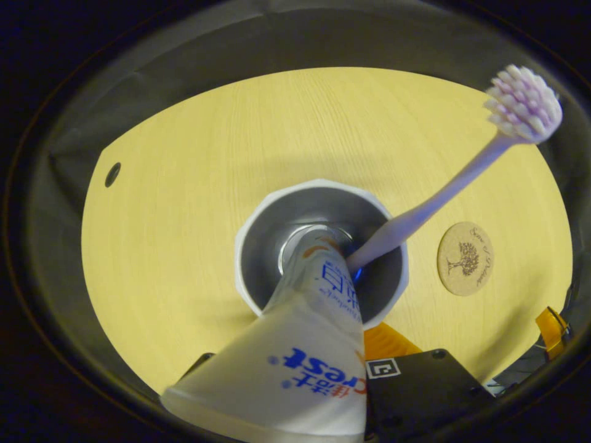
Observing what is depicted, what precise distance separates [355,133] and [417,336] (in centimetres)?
29.0

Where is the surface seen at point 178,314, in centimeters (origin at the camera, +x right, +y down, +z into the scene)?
(-14.9, 12.5, 18.5)

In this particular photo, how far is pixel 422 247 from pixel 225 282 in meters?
0.214

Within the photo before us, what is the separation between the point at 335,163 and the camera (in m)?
0.211

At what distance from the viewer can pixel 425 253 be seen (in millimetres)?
175

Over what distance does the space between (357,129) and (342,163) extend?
0.229 ft

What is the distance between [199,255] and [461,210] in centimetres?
32.0

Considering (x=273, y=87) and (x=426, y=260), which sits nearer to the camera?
(x=426, y=260)

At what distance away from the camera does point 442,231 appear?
0.178 metres

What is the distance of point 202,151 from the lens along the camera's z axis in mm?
240

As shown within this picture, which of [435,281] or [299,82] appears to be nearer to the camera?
[435,281]

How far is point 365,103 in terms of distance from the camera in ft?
0.780

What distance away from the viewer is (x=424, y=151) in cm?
20.7

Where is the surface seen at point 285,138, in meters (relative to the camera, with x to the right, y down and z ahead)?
(-0.015, -0.119, 0.229)

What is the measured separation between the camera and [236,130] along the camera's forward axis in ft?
0.795

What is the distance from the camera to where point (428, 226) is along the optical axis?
0.182 m

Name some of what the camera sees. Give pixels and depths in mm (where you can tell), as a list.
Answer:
- white cup (250, 246)
- toothbrush (460, 178)
- pale wooden desktop (189, 160): 239 mm
- toothpaste tube (300, 344)
- round coaster (465, 258): 165 mm
